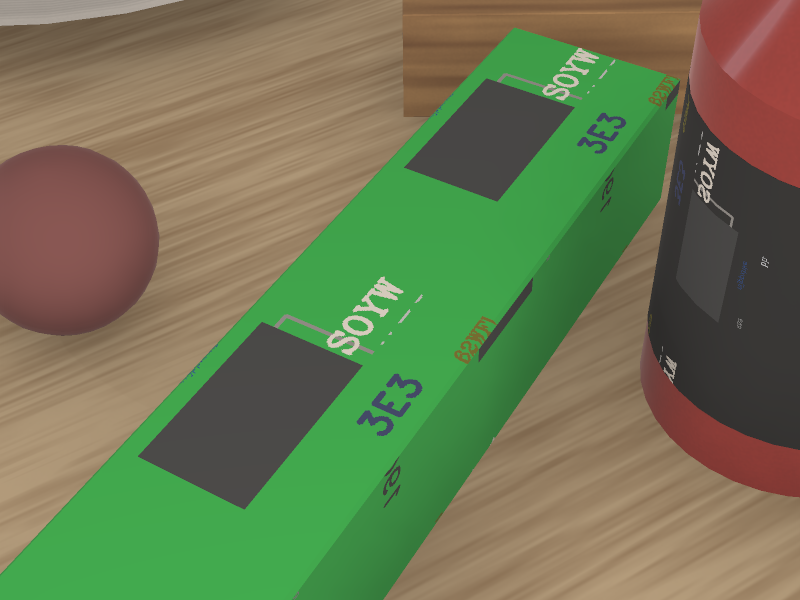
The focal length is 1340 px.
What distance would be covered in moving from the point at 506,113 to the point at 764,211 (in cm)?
8.8

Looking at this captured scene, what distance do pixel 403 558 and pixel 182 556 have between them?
5.4 cm

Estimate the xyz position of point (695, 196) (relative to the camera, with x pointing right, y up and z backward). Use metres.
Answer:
(0.055, 0.019, -0.248)

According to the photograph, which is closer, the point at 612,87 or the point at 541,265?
the point at 541,265

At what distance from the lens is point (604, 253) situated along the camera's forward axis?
1.025ft

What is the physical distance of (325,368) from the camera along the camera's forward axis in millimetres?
251

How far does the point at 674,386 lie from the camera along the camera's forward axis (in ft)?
0.914

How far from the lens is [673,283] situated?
267 millimetres

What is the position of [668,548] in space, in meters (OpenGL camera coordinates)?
(0.054, -0.050, -0.268)

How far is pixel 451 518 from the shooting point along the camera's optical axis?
0.273m

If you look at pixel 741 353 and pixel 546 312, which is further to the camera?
pixel 546 312

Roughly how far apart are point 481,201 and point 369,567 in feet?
0.274

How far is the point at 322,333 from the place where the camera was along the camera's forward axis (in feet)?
0.845

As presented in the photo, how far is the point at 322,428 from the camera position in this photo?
0.241 metres

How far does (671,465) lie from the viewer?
0.926 feet

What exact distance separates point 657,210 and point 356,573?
0.144 m

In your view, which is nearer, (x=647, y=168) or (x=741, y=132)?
(x=741, y=132)
